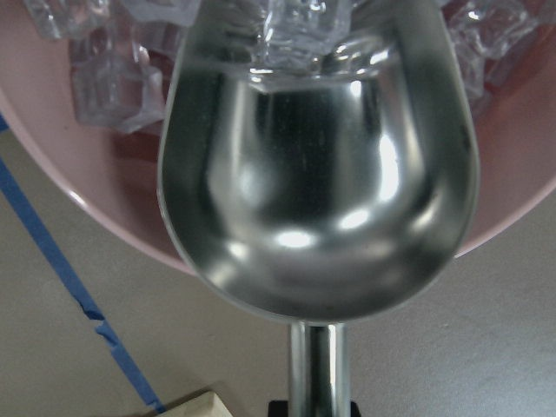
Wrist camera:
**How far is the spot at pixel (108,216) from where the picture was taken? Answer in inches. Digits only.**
5.1

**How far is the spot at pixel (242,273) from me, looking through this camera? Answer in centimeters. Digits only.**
12.8

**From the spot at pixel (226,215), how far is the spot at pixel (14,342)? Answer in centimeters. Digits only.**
20.7

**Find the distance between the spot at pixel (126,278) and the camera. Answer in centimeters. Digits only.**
24.1

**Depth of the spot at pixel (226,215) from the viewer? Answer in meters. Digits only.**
0.133

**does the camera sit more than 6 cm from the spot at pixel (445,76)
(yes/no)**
Yes

